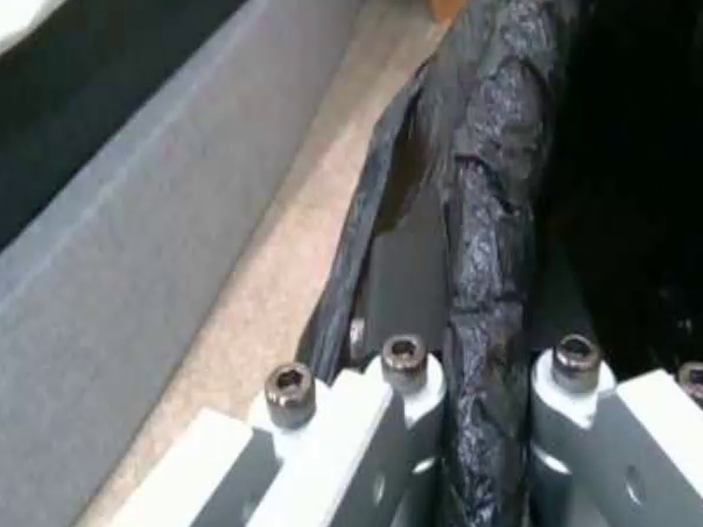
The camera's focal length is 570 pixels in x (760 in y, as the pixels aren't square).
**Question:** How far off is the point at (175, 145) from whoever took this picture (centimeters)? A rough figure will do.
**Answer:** 61 centimetres

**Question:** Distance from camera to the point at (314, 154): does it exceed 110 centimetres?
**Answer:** nope

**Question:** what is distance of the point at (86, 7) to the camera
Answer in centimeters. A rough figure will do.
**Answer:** 51 centimetres

